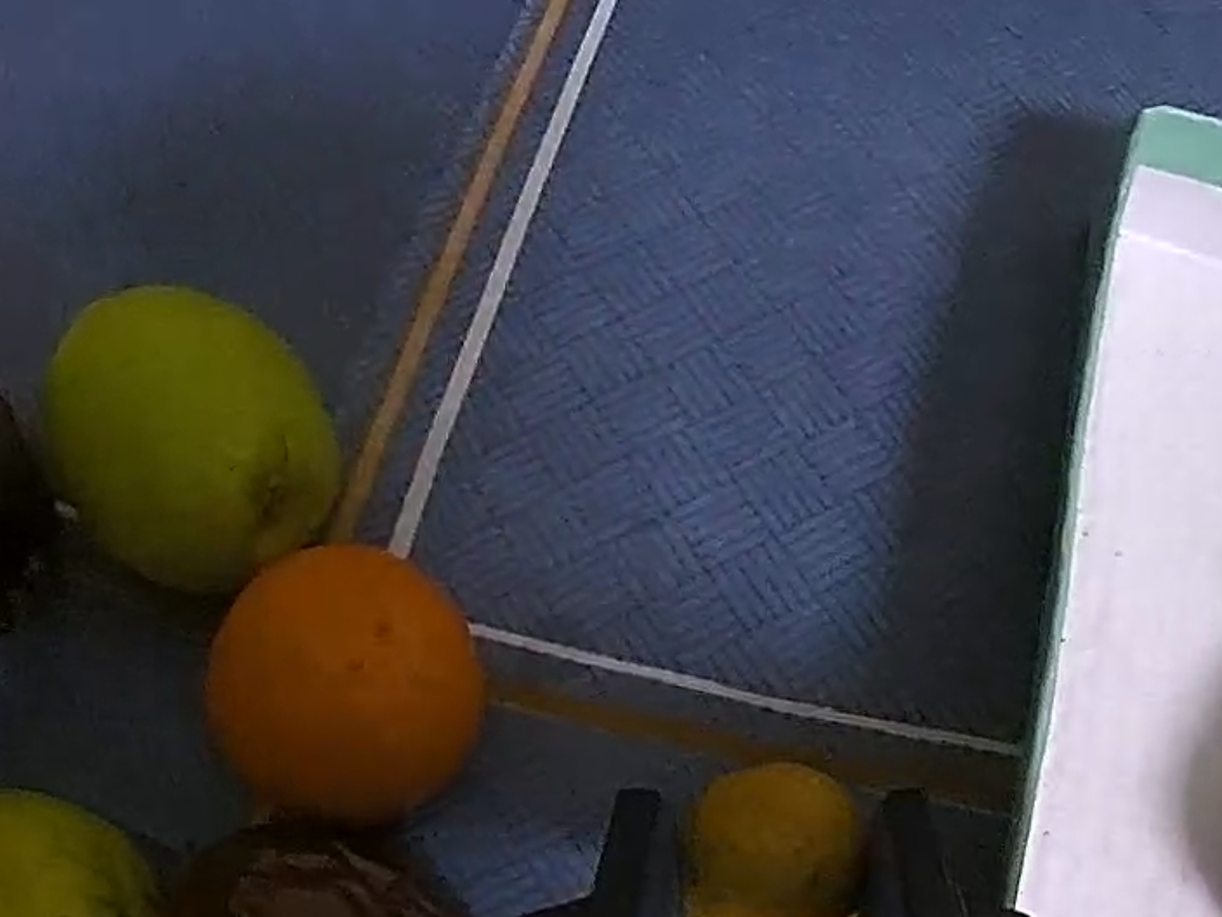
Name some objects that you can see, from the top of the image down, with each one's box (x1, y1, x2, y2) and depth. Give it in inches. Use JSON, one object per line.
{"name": "green fruit", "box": [42, 287, 340, 594], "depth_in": 4.9}
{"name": "orange fruit", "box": [205, 544, 486, 827], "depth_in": 4.6}

